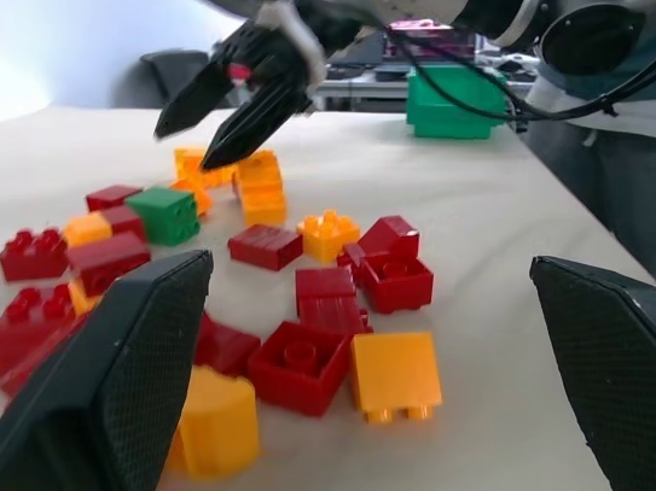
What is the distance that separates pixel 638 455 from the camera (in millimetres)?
68

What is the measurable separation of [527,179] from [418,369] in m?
0.40

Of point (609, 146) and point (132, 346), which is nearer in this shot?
point (132, 346)

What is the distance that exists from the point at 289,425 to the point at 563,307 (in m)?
0.14

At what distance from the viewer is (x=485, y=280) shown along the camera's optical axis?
29.6 centimetres

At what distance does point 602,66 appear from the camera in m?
0.34

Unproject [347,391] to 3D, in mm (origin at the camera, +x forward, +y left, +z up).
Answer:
(212, -9, -65)

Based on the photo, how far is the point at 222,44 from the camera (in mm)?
344

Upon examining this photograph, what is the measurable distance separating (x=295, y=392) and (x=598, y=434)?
0.14 meters

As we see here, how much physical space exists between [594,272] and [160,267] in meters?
0.08

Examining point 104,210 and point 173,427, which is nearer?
point 173,427

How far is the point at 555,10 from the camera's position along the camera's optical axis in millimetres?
329

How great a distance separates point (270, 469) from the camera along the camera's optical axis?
176 mm

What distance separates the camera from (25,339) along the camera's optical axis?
0.715ft

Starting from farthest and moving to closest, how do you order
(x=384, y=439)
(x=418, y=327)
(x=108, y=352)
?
(x=418, y=327) → (x=384, y=439) → (x=108, y=352)

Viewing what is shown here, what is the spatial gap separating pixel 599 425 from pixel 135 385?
0.240 ft

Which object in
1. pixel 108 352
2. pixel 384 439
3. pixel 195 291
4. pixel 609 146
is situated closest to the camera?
pixel 108 352

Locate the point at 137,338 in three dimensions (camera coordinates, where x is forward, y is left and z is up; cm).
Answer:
(6.7, 2.7, -1.3)

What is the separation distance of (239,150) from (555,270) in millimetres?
279

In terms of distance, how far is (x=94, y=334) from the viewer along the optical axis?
65mm

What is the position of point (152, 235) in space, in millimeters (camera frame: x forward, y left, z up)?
(344, 126, 7)

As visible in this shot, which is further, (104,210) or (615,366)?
(104,210)

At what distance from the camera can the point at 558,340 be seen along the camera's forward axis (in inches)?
3.60
